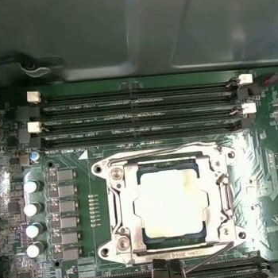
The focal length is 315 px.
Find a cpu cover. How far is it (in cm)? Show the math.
Location: (223, 202)
Edge pixels: (109, 211), (232, 194)
Apparent size = √((232 - 109)² + (211 - 194)²) = 124 px
Actual size ≈ 8.4 cm
Distance = focal length · actual size / apparent size = 315 · 8.4 / 124 = 21.3 cm
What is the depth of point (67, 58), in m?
0.196
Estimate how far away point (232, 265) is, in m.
0.210
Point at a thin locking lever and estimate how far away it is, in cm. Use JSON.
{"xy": [206, 259], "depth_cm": 21.1}
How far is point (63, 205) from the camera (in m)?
0.205
